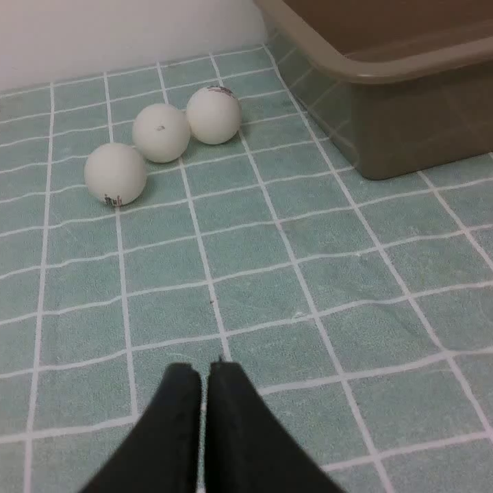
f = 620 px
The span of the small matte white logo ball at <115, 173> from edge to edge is 3.9 centimetres.
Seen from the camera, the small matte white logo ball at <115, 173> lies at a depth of 38.3 centimetres.
